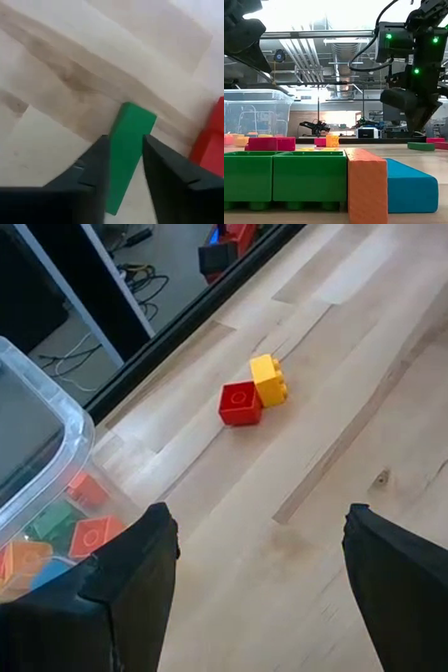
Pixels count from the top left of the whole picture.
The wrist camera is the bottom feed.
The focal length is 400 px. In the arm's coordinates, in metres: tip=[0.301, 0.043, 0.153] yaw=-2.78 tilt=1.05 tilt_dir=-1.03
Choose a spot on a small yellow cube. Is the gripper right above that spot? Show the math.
Small yellow cube: pixel (267, 381)
Going straight down, the gripper lands at: (329, 653)
Error right in the image ≈ -0.016 m
Error up in the image ≈ 0.202 m
Image right, in the arm's axes = (cos(yaw), sin(yaw)) = (cos(-2.78), sin(-2.78)) = (-0.935, -0.354)
Image up, in the arm's axes = (-sin(yaw), cos(yaw)) = (0.354, -0.935)
Move = error right × image right + error up × image up = -0.016 × (-0.935, -0.354) + 0.202 × (0.354, -0.935) = (0.086, -0.183) m
Target = tip + move = (0.301, 0.043) + (0.086, -0.183) = (0.387, -0.140) m
Distance to move = √(0.086² + (-0.183)²) = 0.202 m
Lined up (within 0.02 m)? 0.202 ≥ 0.02, so no
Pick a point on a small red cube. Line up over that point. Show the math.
Small red cube: pixel (241, 402)
Going straight down, the gripper lands at: (329, 653)
Error right in the image ≈ -0.042 m
Error up in the image ≈ 0.194 m
Image right, in the arm's axes = (cos(yaw), sin(yaw)) = (cos(-2.78), sin(-2.78)) = (-0.935, -0.354)
Image up, in the arm's axes = (-sin(yaw), cos(yaw)) = (0.354, -0.935)
Move = error right × image right + error up × image up = -0.042 × (-0.935, -0.354) + 0.194 × (0.354, -0.935) = (0.108, -0.167) m
Target = tip + move = (0.301, 0.043) + (0.108, -0.167) = (0.409, -0.124) m
Distance to move = √(0.108² + (-0.167)²) = 0.199 m
Lined up already (within 0.02 m)? 0.199 ≥ 0.02, so no
